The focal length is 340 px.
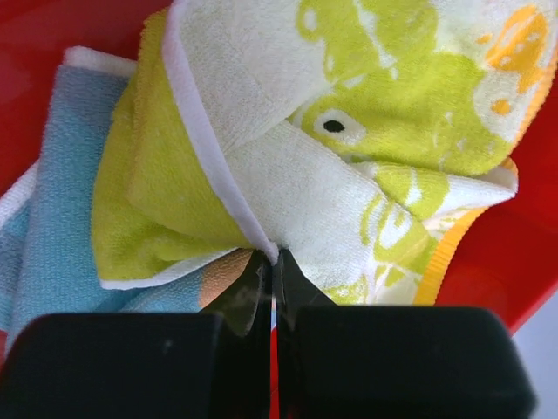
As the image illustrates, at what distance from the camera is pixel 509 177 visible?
0.699 feet

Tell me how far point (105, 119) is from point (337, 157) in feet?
0.29

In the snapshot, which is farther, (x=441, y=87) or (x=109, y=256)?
(x=441, y=87)

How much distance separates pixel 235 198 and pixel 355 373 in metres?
0.09

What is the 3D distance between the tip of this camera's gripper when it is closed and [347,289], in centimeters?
4.0

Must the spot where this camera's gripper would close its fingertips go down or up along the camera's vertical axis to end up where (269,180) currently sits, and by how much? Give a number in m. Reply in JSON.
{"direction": "up", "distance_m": 0.030}

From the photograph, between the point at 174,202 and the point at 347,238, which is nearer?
the point at 174,202

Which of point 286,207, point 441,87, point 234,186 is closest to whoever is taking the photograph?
point 234,186

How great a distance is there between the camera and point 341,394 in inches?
1.16

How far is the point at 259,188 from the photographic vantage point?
0.13 metres

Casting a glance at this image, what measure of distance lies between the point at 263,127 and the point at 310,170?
2.7cm

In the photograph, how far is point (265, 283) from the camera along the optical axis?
103mm

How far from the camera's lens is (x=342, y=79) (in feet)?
0.49

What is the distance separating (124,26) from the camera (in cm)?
12.2

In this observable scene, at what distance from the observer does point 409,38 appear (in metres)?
0.15

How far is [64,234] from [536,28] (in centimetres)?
22.5

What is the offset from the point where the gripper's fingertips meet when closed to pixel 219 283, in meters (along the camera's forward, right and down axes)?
(0.000, -0.023, 0.013)

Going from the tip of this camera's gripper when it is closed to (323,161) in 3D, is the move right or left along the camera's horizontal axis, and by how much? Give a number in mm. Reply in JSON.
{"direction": "right", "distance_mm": 21}

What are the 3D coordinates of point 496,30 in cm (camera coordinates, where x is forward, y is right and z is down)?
(15.5, 10.0, -8.3)

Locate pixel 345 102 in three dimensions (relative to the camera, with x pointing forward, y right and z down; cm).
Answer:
(15.9, 3.1, -5.0)

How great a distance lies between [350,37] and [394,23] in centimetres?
2.2

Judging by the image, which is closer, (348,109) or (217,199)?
(217,199)

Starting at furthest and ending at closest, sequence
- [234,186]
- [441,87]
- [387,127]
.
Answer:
[441,87] → [387,127] → [234,186]

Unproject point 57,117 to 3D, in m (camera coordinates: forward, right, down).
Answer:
(0.114, -0.075, -0.032)

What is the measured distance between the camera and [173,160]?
0.11m

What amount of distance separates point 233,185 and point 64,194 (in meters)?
0.06

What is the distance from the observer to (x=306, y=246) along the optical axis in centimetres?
14.1
